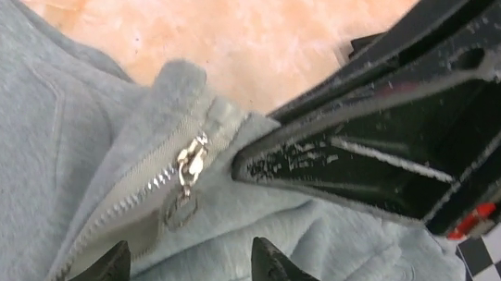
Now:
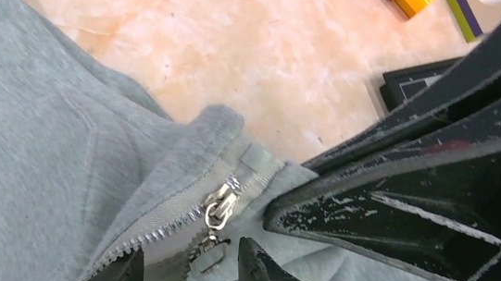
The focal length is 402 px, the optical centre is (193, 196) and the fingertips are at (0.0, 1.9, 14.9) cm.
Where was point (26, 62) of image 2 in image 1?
out of view
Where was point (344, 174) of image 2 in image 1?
[304, 121]
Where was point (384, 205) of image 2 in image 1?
[344, 150]
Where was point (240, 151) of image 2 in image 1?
[205, 106]
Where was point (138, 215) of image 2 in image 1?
[114, 180]
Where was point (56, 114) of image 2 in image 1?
[24, 86]
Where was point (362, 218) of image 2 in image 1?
[324, 165]
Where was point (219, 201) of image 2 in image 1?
[191, 157]
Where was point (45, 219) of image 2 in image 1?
[21, 191]
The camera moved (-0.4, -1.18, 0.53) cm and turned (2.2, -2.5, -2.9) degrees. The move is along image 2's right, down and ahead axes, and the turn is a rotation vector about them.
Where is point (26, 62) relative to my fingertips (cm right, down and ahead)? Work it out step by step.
Same point in image 1: out of view, so can't triangulate
Depth by eye ≈ 29.3 cm
Right of the camera ≈ -12.3 cm
Down from the camera ≈ -9.9 cm
From the fingertips = (right, down, depth) - fingertips = (-12.3, -9.9, 29.3) - (0.0, 1.9, 14.9) = (-12.3, -11.8, 14.4) cm
Between the fingers? no
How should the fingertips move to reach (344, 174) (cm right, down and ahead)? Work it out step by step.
Same point in image 1: (304, 121)
Lens distortion: small
Corrected for the turn = (304, 121) rotated by (-2.2, 2.5, 2.9) degrees = (326, 142)
Parallax in y = 142 - 174 = -32 px
Pixels from centre = 142 - 196 = -54 px
Depth = (focal length × move down - pixels from centre × move ahead) / parallax = (402 × (-1.18) - (-54) × 0.53) / (-32) = (-474.36 - (-28.62)) / (-32) = -445.74 / (-32) = 13.9 cm
Right of the camera = (x - centre x) × depth / focal length = (344 - 193) × 13.9 / 402 = 5.2 cm
Down from the camera = (y - centre y) × depth / focal length = (174 - 196) × 13.9 / 402 = -0.8 cm
From the fingertips = (right, down, depth) - fingertips = (5.2, -0.8, 13.9) - (0.0, 1.9, 14.9) = (5.2, -2.7, -1.0) cm
Between the fingers? no
